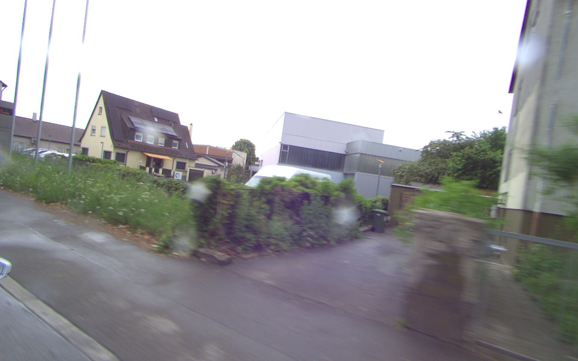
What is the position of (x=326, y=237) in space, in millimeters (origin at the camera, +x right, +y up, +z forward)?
(1045, -1388, 8684)

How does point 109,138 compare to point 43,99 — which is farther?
point 109,138

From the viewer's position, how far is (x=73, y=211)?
7.59 m

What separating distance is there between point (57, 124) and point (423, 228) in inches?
2579

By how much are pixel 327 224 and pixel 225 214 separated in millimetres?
4144

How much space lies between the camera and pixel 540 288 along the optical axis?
5491 mm

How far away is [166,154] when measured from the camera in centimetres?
4440

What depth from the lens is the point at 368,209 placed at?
14.0m

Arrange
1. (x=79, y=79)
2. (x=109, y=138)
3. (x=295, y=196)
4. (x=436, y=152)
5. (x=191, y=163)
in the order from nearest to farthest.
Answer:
(x=295, y=196) → (x=79, y=79) → (x=436, y=152) → (x=109, y=138) → (x=191, y=163)

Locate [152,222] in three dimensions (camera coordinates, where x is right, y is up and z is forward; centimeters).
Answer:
(-286, -67, 619)

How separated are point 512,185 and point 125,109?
45684 millimetres

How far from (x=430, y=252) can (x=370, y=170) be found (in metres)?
42.0

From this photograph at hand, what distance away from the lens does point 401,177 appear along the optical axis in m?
27.9

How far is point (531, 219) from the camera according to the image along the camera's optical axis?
8135 mm

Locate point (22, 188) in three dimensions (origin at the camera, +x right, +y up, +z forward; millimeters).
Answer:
(-8508, 10, 9437)

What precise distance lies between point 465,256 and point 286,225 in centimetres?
451

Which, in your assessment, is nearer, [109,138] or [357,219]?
[357,219]

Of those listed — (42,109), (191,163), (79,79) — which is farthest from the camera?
(191,163)

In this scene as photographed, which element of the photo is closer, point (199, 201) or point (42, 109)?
point (199, 201)

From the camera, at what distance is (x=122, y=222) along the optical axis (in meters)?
6.60

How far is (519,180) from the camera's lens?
9693 mm

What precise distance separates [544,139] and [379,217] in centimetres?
730

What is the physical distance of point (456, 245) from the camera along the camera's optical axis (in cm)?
319
